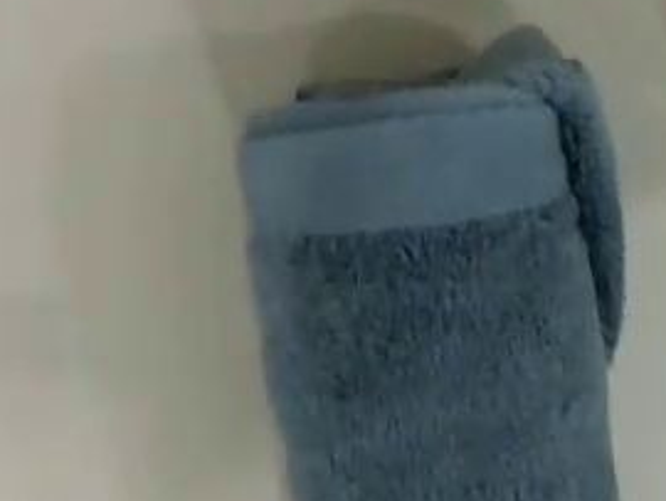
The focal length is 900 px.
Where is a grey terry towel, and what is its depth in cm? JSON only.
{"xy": [437, 225], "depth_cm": 16.9}
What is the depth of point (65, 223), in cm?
22.6
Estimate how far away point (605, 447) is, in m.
0.20
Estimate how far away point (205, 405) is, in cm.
24.3
